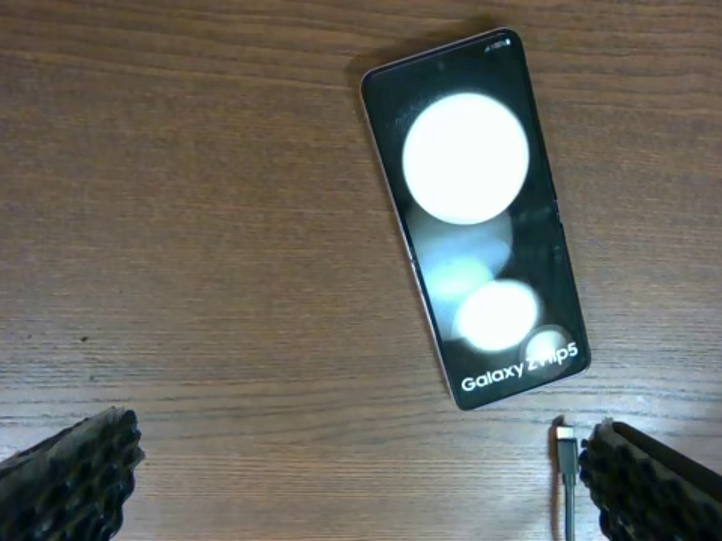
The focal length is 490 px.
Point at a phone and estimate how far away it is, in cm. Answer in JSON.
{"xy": [447, 98], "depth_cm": 20.5}
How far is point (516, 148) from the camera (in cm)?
21.2
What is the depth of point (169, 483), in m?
0.244
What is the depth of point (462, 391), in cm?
23.8
